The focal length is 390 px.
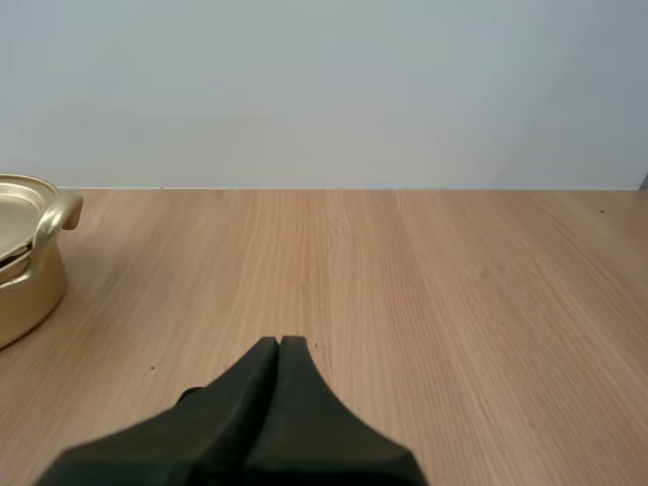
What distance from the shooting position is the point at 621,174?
0.490 m

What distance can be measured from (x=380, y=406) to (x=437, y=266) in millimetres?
159

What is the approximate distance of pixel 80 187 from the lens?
18.74 inches

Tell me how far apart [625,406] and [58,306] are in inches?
16.25

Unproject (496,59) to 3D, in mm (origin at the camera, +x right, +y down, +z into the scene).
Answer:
(179, -197, 408)

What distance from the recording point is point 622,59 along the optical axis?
414 mm

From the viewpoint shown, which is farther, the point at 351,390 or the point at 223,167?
the point at 223,167

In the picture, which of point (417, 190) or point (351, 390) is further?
point (417, 190)

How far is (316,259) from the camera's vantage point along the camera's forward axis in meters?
0.366

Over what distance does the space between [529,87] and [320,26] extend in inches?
9.28

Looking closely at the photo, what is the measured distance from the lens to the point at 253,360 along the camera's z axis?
96 mm

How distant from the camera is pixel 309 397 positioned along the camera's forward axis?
77 mm

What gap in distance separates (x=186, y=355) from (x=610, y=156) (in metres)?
0.524

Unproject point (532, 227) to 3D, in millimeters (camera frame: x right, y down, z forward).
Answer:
(221, -21, 420)

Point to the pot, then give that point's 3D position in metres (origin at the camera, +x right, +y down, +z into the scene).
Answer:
(25, 258), at (-0.196, 0.008, 0.253)

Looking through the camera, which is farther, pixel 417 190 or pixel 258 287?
pixel 417 190

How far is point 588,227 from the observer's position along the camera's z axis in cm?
42.2

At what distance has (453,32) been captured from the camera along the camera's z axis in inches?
15.47
